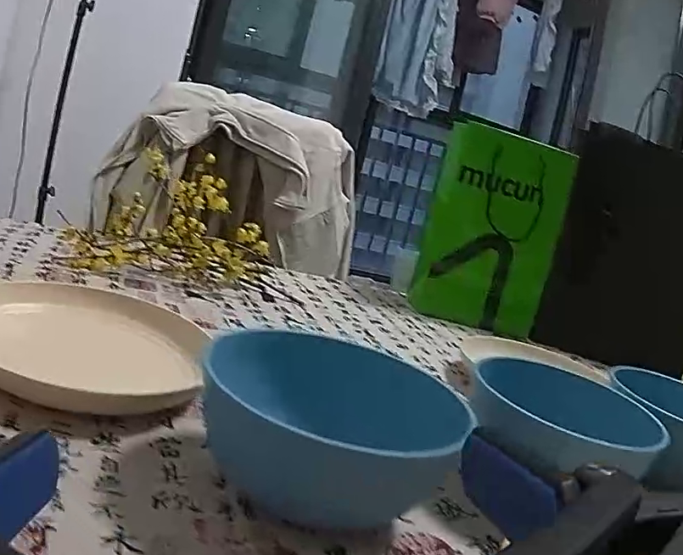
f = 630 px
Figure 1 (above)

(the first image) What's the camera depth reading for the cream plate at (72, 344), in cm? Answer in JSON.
{"estimate_cm": 46.2}
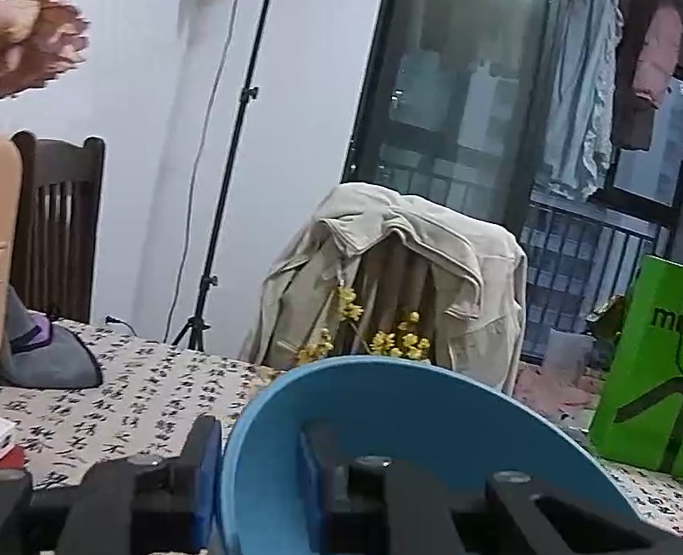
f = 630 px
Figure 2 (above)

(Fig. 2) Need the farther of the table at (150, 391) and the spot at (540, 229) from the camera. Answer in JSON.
{"estimate": "spot at (540, 229)"}
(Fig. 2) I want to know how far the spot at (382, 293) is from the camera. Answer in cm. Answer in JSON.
{"estimate_cm": 152.0}
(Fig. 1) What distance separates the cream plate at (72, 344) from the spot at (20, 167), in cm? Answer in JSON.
{"estimate_cm": 163.2}
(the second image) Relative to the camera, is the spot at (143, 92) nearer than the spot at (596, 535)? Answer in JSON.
{"estimate": false}
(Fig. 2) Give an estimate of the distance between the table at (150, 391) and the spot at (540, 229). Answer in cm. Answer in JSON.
{"estimate_cm": 357.8}
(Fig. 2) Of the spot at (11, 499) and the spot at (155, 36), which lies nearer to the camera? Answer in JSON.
{"estimate": "spot at (11, 499)"}
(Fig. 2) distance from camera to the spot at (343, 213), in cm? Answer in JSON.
{"estimate_cm": 145.1}
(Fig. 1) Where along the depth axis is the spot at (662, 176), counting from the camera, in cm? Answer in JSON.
{"estimate_cm": 84.9}
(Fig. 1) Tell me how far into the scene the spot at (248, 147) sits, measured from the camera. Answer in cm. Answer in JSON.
{"estimate_cm": 149.1}
